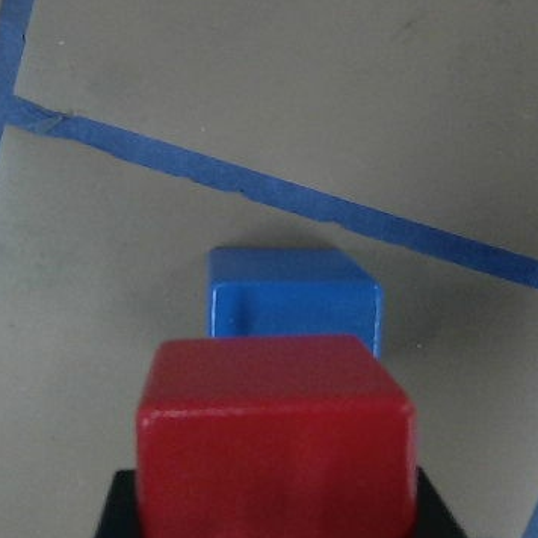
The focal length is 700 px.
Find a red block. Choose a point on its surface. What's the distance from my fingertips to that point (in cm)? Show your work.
Where the fingertips would meet: pixel (266, 505), depth ≈ 16.0 cm
Red block: pixel (277, 460), depth ≈ 12.5 cm
Forward = object depth − fingertip depth = 12.5 − 16.0 = -3.5 cm
Right of the fingertips ≈ -0.1 cm
Down from the fingertips ≈ -2.1 cm
Straight-line distance = √(forward² + right² + down²) = √((-3.5)² + (-0.1)² + (-2.1)²) = 4.1 cm
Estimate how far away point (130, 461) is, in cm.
25.9
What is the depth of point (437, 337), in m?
0.25
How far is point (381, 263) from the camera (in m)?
0.25
